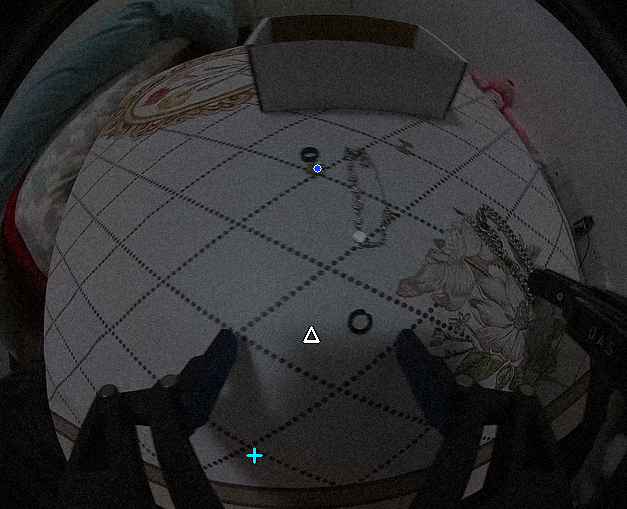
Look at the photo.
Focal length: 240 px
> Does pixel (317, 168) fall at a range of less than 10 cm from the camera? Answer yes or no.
no
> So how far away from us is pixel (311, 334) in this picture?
12.4 cm
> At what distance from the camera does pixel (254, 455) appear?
10.2 cm
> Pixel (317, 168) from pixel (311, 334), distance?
10.8 cm
